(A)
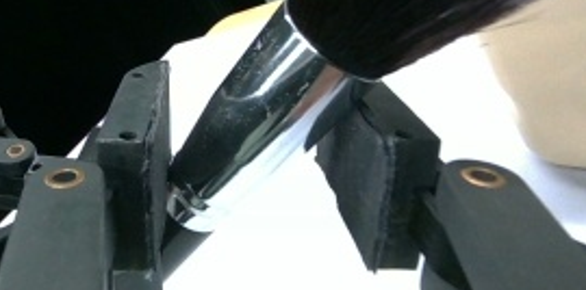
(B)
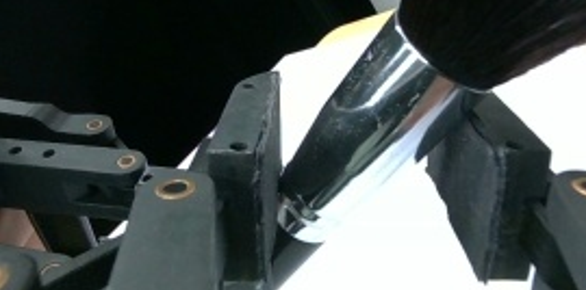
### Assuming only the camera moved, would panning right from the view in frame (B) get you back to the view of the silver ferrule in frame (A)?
yes

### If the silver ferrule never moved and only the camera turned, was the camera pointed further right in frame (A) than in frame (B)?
yes

